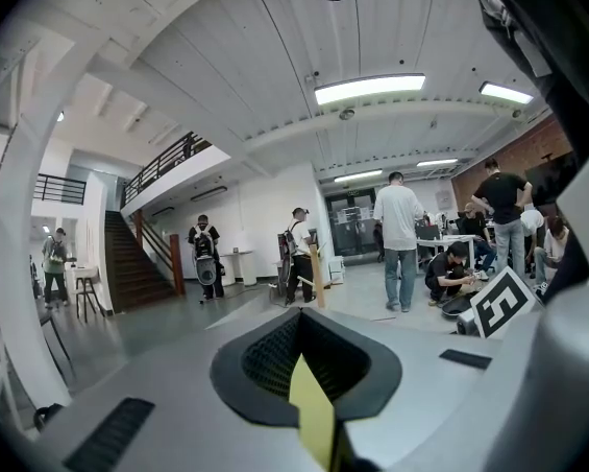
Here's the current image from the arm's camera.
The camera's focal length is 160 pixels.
**Question:** Looking at this photo, what's the depth of the spot at pixel 190,191 (m)? Digits only.
**Answer:** 3.80

**Question:** Report the depth value at the spot at pixel 333,207. In m, please. Digits only.
**Answer:** 5.16

**Question:** What distance is the spot at pixel 411,295 from the camera at (m)? Digits only.
**Answer:** 1.59

